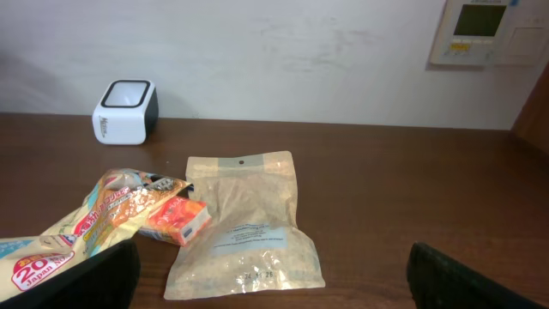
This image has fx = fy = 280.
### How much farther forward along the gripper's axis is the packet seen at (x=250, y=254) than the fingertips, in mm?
About 128 mm.

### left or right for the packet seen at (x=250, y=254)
Left.

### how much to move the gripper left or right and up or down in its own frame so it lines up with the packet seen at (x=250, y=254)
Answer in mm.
Left: 21 mm and down: 126 mm.

